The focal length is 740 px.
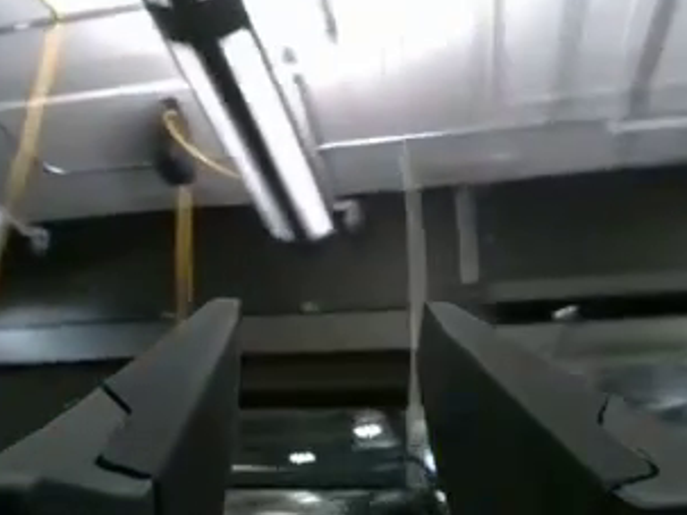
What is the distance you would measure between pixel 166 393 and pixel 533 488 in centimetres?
3.8

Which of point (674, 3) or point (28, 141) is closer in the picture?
point (674, 3)

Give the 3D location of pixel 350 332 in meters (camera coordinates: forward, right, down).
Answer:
(2.394, 0.014, 0.236)

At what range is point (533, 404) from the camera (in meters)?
0.076

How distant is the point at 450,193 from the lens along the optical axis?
247.0 cm

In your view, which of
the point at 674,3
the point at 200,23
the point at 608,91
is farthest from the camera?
the point at 608,91

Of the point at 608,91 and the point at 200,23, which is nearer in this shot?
the point at 200,23

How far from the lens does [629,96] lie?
1981 millimetres

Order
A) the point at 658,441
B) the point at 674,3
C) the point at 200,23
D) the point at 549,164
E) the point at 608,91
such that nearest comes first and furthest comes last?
the point at 658,441
the point at 200,23
the point at 674,3
the point at 608,91
the point at 549,164

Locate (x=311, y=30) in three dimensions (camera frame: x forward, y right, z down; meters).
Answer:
(1.688, -0.077, -0.531)

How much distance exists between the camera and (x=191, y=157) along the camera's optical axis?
2.275 metres

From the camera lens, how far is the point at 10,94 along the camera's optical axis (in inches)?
75.44

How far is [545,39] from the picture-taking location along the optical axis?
1.766 metres

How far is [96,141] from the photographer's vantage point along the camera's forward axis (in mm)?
2153

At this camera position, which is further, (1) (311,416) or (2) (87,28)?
(1) (311,416)

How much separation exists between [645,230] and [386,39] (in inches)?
42.31

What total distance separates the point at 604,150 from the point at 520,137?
0.889ft

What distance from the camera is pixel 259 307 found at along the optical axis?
8.125 ft

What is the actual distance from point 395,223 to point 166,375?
244.3 centimetres

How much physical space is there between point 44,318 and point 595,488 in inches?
106.42

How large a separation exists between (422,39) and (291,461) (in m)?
1.360

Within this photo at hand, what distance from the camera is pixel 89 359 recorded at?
244.9 cm

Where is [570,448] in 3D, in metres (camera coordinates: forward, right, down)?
(0.069, 0.020, 0.017)
